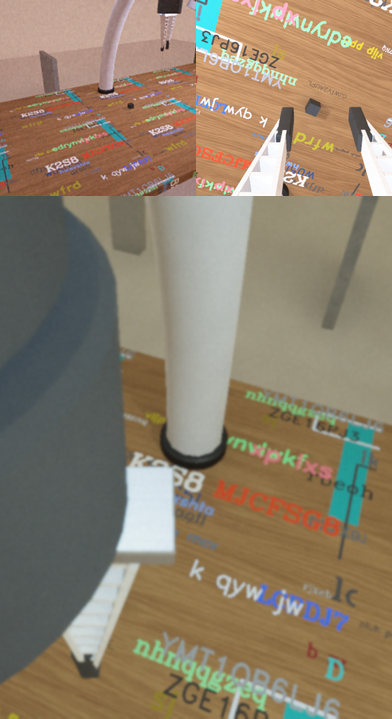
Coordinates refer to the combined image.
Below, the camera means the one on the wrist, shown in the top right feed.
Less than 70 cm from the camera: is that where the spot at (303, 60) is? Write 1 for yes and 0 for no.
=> 1
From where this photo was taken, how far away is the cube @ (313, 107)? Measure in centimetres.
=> 44.6 cm
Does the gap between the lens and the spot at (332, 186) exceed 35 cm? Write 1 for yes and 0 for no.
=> 1
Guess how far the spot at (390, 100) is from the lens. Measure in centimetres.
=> 45.8 cm
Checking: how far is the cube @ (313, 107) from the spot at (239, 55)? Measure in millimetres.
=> 154 mm
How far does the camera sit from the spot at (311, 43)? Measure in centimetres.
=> 41.8 cm
